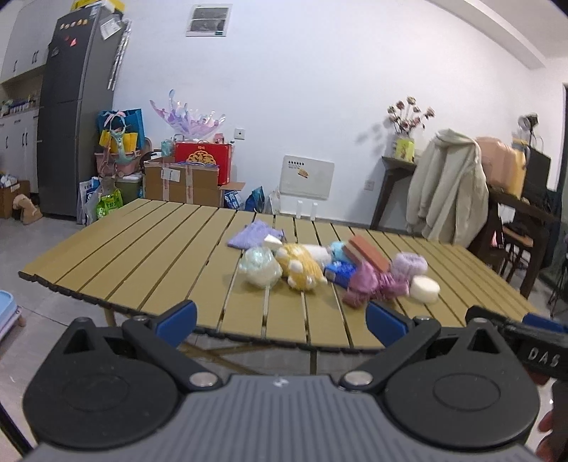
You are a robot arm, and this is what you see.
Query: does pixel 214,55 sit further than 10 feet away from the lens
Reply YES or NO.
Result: NO.
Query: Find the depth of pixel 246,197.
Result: About 7.5 feet.
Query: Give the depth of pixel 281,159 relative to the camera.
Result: About 7.2 feet.
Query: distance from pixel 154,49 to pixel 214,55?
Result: About 2.0 feet.
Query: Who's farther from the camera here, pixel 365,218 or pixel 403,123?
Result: Pixel 365,218.
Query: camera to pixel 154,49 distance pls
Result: About 5.7 feet.
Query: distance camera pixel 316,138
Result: About 7.0 feet.
